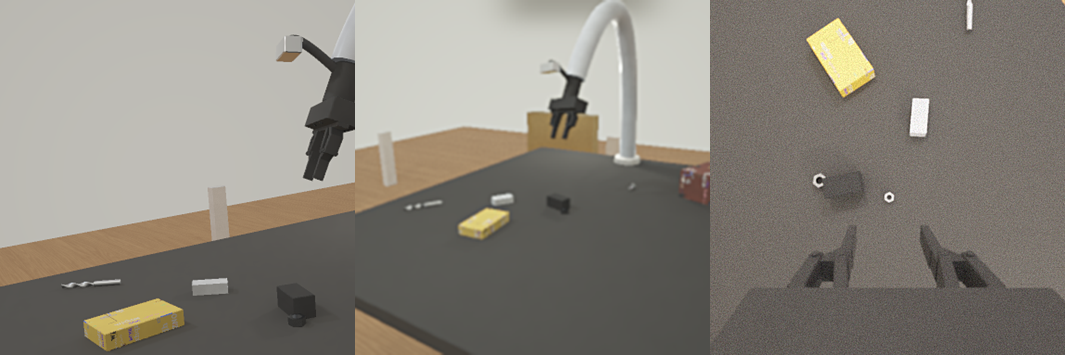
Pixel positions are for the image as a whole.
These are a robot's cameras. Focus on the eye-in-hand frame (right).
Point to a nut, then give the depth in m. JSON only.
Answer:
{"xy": [886, 195], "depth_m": 0.331}

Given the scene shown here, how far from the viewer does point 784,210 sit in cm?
34.2

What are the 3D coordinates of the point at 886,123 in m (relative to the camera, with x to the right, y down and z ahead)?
(-0.002, -0.086, 0.349)

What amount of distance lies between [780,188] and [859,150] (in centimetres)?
14.4

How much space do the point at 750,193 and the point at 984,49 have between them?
1.456 feet

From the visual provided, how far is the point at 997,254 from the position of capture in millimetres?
314

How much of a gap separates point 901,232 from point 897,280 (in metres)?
0.069

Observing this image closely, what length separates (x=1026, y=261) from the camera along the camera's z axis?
311 millimetres

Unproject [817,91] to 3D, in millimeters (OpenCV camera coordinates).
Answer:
(-121, -147, 365)

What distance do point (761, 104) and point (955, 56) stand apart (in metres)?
0.336

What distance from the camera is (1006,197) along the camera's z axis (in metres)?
0.324

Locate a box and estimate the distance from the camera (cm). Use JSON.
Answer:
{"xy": [841, 57], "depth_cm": 34.6}

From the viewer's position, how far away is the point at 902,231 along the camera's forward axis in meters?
0.326

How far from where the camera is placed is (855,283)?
0.321 meters

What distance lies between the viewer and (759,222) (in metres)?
0.342

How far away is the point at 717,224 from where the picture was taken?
13.61 inches

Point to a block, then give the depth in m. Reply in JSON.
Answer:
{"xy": [843, 185], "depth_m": 0.310}
